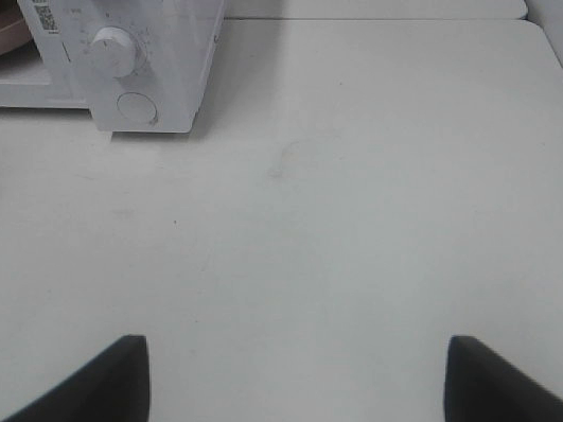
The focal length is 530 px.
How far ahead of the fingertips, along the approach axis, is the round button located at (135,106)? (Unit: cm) Projected onto the approach axis, the distance from the fingertips to the round button located at (135,106) comes to 40.5 centimeters.
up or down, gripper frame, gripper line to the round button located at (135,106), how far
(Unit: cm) In the wrist view, the vertical jog that puts the tool tip in line with the round button located at (135,106) is 0.7 centimeters up.
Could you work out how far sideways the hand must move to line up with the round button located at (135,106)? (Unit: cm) The off-center distance of the round button located at (135,106) from the gripper centerline is 14.3 centimeters left.
